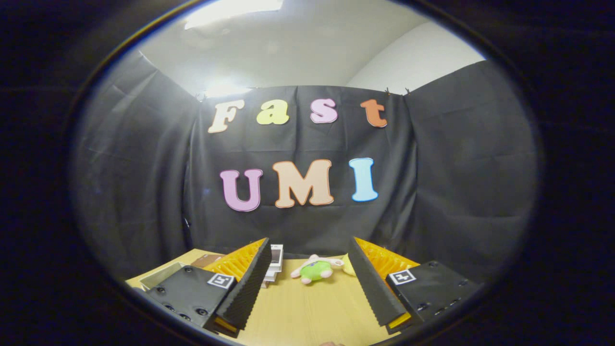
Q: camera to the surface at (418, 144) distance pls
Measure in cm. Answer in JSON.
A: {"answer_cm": 104.0}
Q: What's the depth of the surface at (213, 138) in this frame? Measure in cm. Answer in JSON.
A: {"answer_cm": 104.5}
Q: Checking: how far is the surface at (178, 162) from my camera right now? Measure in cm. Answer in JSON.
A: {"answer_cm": 84.4}
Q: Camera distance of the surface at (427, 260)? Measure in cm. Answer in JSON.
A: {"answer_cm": 70.1}
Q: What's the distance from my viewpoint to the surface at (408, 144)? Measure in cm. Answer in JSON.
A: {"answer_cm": 107.1}
